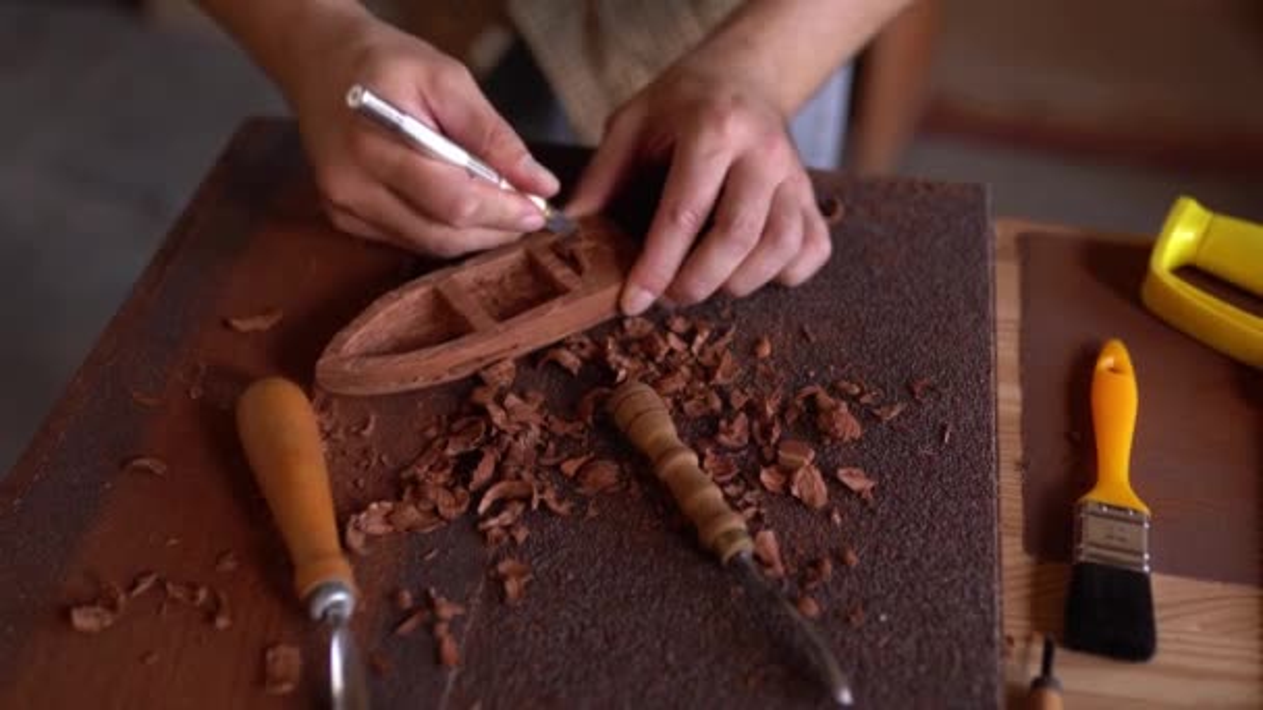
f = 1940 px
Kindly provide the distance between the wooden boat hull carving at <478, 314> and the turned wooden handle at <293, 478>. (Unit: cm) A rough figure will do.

14 centimetres.

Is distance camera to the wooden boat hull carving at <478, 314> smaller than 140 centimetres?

Yes.

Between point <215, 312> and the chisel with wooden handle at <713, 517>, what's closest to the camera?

The chisel with wooden handle at <713, 517>.

